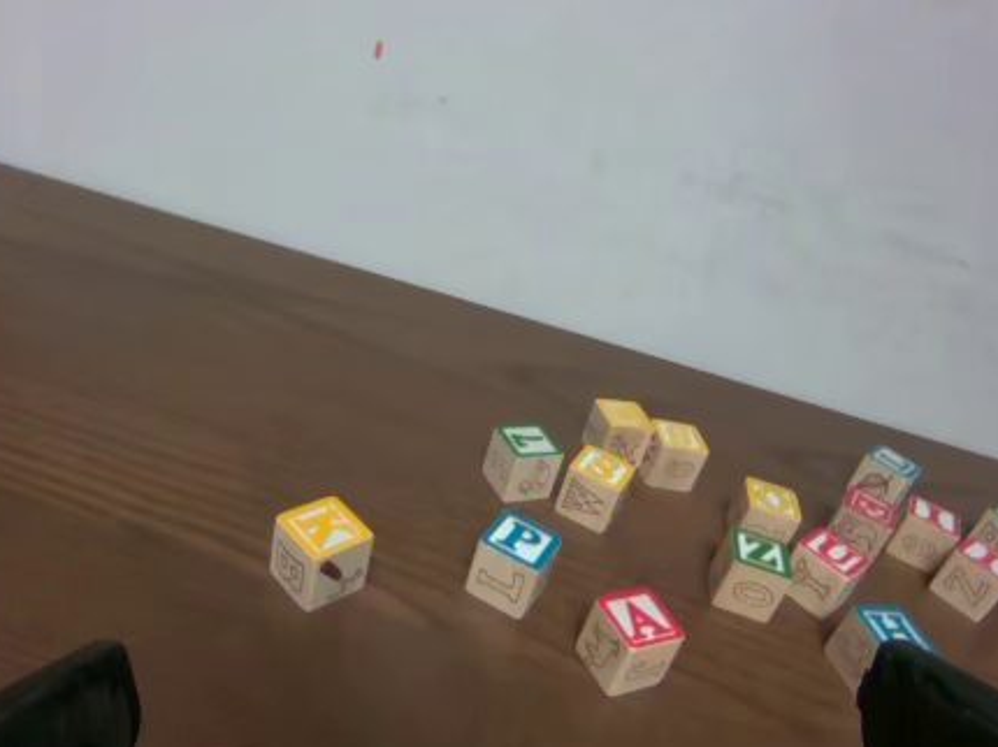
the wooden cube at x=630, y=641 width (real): 41 mm
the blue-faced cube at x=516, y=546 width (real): 32 mm
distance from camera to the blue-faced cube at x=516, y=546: 327 mm
